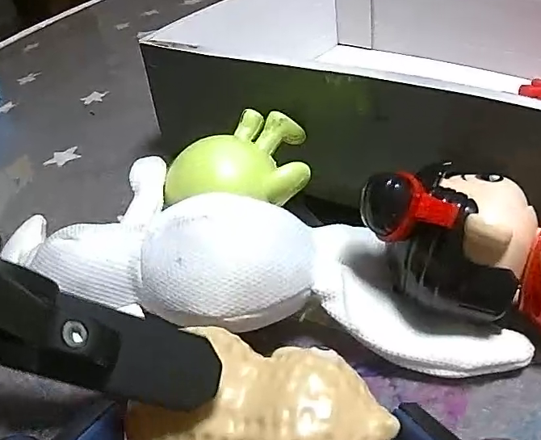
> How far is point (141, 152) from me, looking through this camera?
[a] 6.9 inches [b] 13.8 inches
b
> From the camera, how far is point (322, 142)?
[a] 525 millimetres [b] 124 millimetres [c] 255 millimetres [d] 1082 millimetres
c
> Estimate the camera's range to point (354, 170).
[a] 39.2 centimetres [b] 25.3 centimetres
b
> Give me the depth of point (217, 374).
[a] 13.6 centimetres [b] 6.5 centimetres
a
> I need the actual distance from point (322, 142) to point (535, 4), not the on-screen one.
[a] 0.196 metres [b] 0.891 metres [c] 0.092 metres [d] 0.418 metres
a
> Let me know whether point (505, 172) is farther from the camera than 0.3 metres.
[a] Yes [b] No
b
